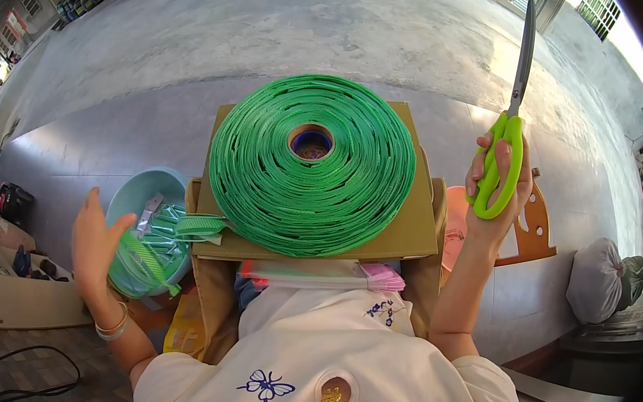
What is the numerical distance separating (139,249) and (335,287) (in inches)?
13.19

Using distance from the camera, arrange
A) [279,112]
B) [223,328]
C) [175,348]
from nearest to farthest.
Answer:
[223,328] → [279,112] → [175,348]

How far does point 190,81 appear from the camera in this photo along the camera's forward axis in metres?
1.16

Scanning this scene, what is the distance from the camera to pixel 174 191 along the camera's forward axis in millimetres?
637

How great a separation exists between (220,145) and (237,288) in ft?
0.92

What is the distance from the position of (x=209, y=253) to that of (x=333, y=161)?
0.27 m

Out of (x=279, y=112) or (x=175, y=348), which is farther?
(x=175, y=348)

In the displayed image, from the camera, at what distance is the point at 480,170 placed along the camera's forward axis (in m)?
0.21

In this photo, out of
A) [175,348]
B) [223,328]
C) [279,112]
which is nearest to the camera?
[223,328]

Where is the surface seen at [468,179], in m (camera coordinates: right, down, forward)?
(0.154, -0.023, 0.219)

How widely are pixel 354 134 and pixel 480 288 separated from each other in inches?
12.68

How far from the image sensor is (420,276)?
0.45 metres

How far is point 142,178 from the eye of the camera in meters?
0.56

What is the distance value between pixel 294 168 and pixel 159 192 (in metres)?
0.49

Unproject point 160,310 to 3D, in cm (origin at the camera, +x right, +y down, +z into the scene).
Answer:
(-38.6, 26.6, 44.6)

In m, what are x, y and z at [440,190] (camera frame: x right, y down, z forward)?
(0.245, -0.021, 0.459)

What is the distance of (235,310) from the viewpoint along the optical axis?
41.1 cm

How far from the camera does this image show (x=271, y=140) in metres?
0.41

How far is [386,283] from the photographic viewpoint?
378 millimetres

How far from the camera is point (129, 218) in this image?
24.0 cm

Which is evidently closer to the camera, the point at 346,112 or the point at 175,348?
the point at 346,112

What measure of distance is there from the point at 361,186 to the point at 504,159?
0.24m
